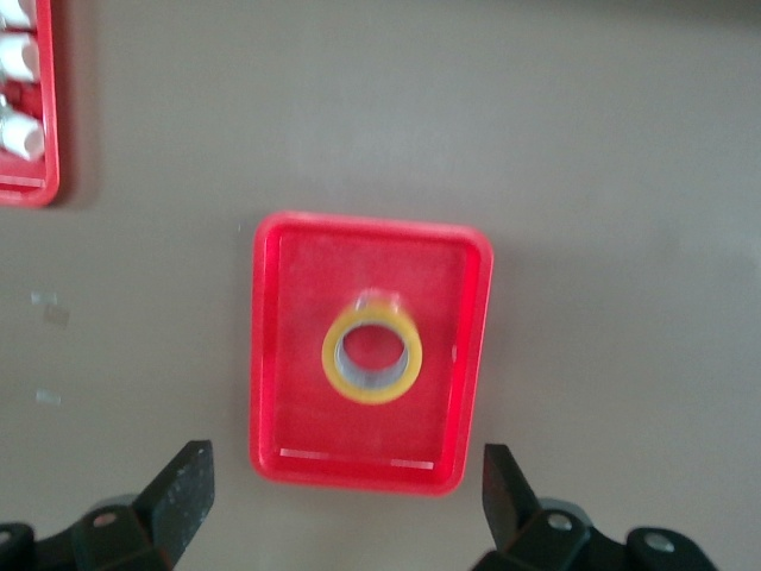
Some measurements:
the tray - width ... 27cm
